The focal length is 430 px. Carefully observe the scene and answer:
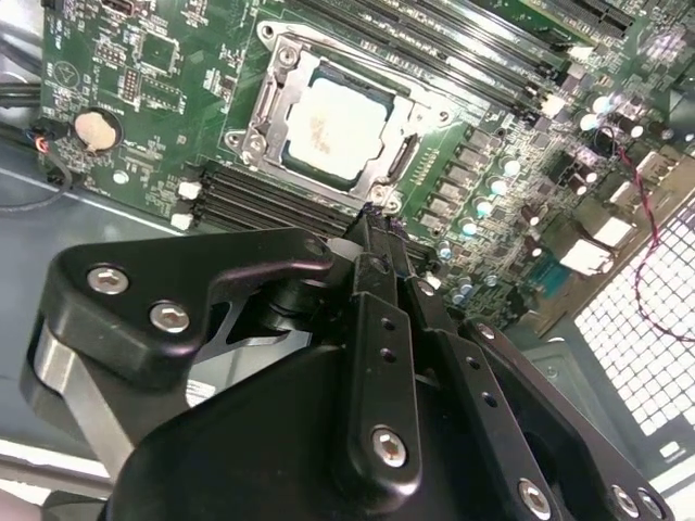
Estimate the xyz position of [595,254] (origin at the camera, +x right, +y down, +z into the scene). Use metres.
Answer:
(0.134, -0.002, 0.229)

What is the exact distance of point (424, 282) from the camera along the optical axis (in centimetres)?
12.9

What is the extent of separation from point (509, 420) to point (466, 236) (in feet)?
0.61

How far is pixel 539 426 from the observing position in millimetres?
96

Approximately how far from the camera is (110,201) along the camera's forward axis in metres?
0.25

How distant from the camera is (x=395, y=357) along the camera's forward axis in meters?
0.08

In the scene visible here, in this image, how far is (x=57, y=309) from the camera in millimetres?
66

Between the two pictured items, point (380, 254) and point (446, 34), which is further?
point (446, 34)

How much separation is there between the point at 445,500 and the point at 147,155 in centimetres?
22.6

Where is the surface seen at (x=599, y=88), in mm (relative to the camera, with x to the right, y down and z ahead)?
(125, -84, 209)

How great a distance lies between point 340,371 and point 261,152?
16.8cm

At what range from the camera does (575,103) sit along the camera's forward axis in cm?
21.3

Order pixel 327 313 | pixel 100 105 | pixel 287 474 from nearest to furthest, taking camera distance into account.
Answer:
1. pixel 287 474
2. pixel 327 313
3. pixel 100 105

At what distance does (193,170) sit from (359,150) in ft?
0.28

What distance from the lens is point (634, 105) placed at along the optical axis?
0.701 feet

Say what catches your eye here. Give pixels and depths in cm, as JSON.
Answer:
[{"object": "cpu cover", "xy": [264, 117], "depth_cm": 21.4}, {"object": "coin battery", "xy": [95, 131], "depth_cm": 21.8}]

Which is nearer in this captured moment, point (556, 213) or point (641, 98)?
point (641, 98)

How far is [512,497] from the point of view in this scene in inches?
2.44
